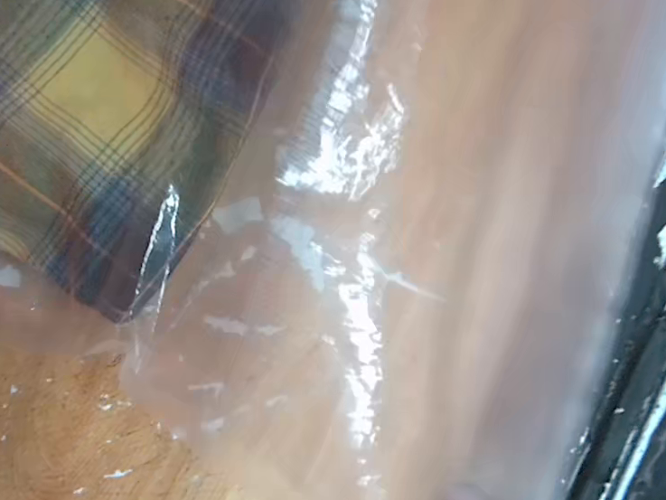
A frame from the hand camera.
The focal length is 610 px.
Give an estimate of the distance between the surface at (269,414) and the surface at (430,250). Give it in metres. 0.104
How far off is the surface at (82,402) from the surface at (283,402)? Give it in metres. 0.091
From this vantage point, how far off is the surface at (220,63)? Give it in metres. 0.270
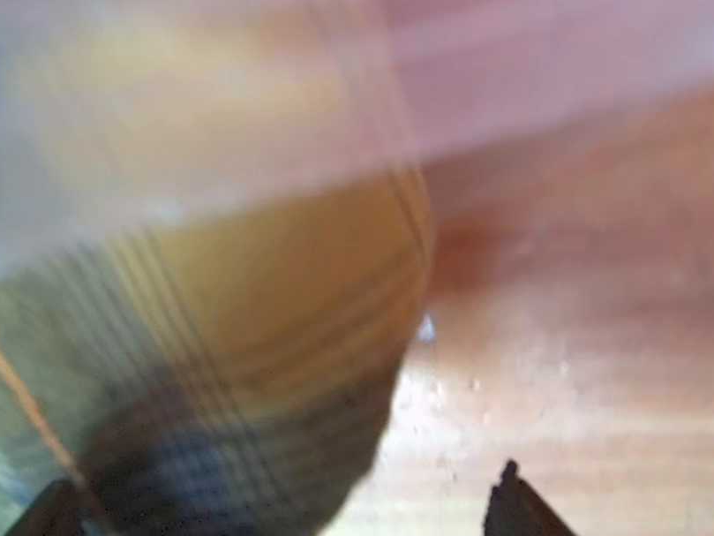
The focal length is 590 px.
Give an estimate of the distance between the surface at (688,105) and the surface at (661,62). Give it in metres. 0.010
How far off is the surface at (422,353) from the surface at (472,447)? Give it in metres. 0.024
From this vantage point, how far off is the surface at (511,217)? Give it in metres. 0.137
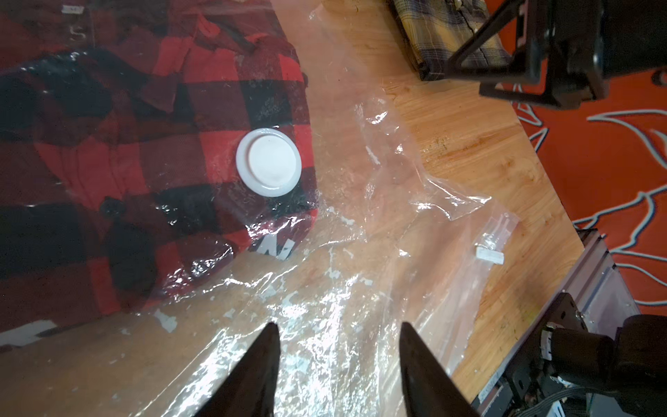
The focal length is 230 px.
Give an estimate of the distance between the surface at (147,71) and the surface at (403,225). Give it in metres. 0.272
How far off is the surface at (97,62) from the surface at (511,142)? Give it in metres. 0.561
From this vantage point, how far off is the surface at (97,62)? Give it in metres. 0.148
